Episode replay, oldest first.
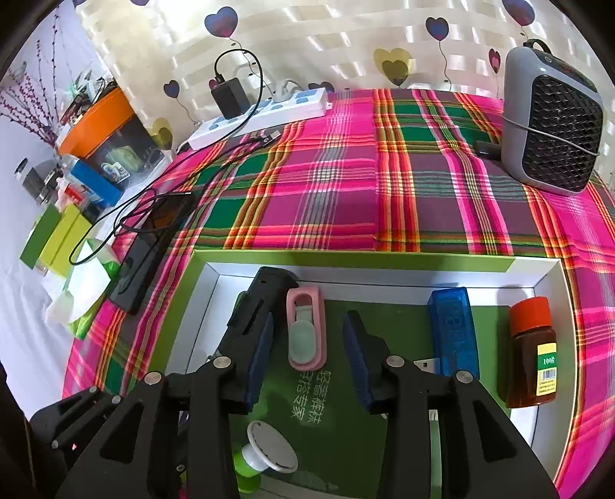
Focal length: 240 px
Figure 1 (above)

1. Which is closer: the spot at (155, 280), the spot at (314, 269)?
the spot at (314, 269)
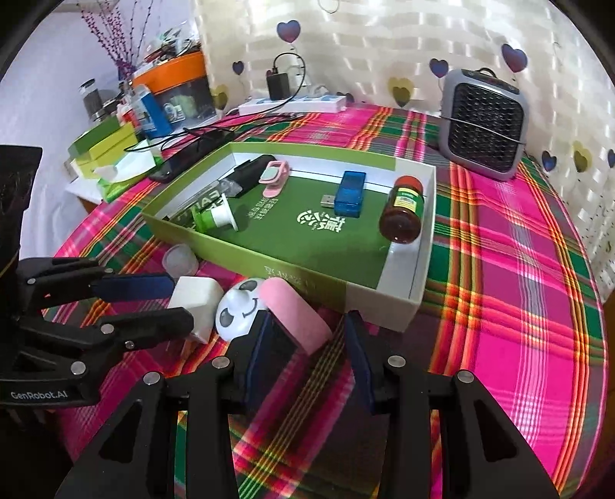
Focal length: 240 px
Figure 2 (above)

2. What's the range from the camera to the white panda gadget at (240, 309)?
0.123m
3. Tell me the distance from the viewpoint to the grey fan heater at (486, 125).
0.180m
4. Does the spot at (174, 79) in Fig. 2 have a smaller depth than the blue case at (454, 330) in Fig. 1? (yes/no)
no
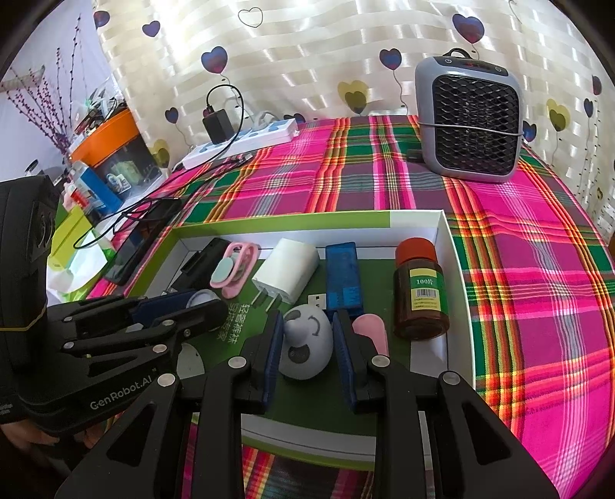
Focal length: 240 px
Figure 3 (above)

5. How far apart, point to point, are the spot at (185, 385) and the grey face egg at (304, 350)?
0.063m
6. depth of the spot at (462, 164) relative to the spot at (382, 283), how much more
0.033m
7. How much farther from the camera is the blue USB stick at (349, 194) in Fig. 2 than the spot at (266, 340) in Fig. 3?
0.099m
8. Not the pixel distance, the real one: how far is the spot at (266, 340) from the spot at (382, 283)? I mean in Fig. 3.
0.091m
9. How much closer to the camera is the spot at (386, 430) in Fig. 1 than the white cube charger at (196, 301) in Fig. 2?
0.041m
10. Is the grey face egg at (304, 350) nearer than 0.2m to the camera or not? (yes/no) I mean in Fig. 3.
yes
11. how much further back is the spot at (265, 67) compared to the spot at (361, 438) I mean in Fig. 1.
0.223m
